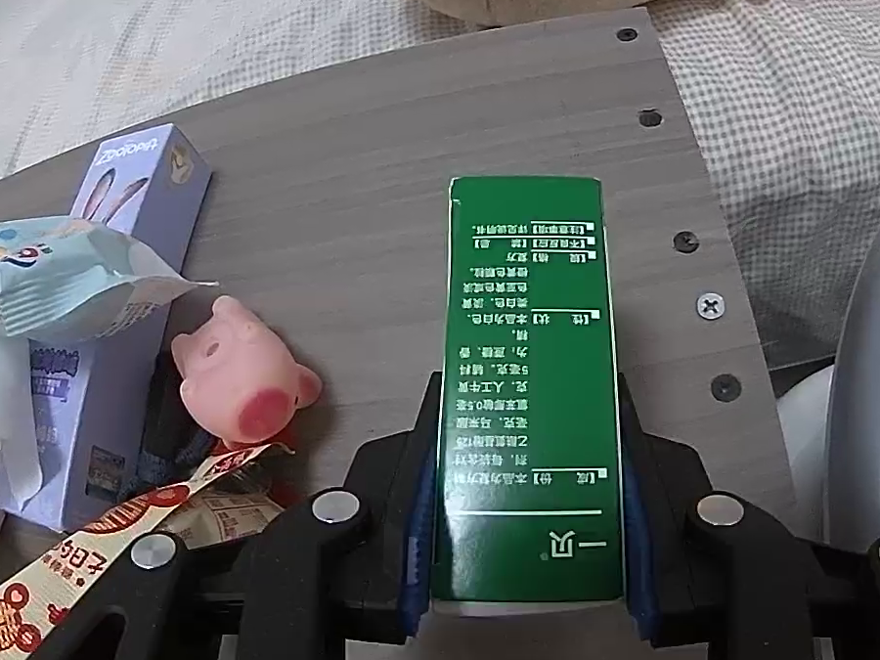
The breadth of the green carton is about three centimetres.
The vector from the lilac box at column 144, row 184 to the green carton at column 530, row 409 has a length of seventeen centimetres.
